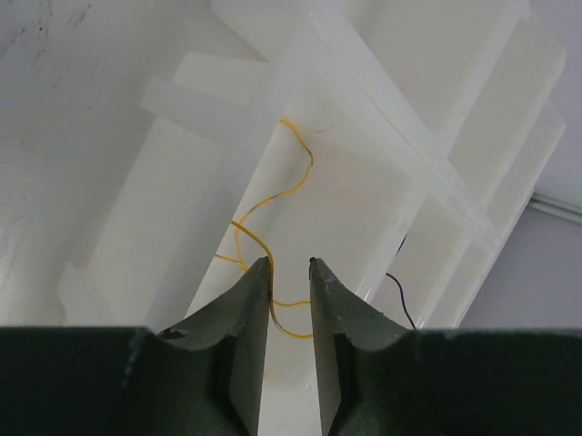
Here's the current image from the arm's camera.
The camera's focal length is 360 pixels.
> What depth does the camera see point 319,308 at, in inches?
4.3 inches
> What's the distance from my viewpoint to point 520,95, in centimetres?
27.4 centimetres
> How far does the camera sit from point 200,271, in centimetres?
11.4 centimetres
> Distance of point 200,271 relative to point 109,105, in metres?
0.084 metres
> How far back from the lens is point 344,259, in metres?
0.198 metres
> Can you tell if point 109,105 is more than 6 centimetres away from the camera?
yes
